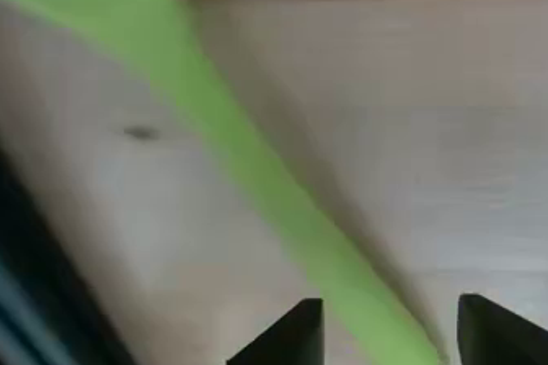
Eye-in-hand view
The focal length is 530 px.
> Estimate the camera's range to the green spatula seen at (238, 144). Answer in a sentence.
Seen from the camera, the green spatula seen at (238, 144) lies at a depth of 4.4 inches.
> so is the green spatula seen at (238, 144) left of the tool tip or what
Yes.
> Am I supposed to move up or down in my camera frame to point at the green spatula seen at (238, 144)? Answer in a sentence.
To be aimed dead at the green spatula seen at (238, 144), I should move in my camera view up.
